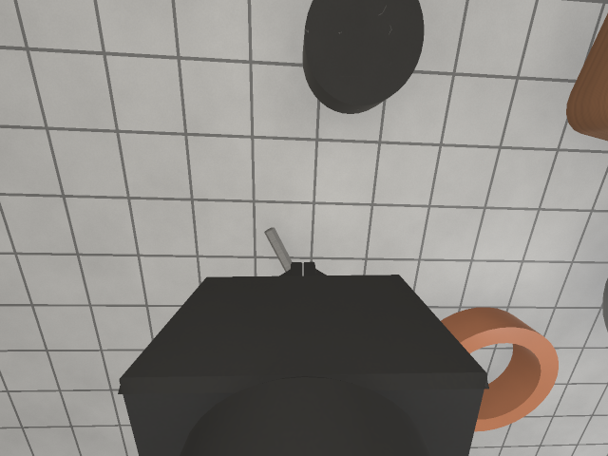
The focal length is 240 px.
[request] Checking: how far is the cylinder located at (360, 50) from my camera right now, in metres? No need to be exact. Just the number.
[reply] 0.12
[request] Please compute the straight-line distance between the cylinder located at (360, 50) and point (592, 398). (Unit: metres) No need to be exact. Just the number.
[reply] 0.37
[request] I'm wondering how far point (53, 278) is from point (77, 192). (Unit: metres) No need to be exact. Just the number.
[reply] 0.07
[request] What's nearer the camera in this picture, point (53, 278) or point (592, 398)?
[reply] point (53, 278)
